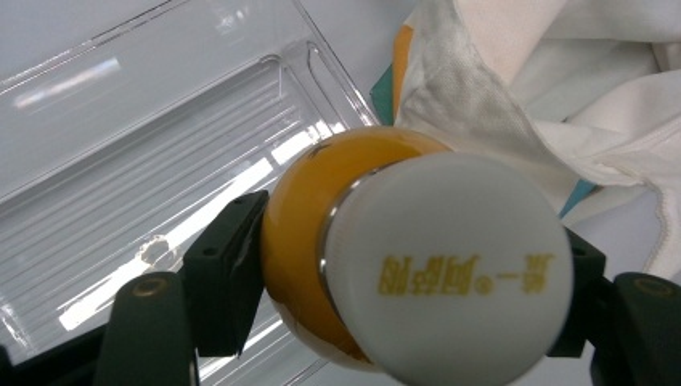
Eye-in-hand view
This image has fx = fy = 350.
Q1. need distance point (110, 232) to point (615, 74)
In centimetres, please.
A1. 36.3

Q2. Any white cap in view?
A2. Yep.

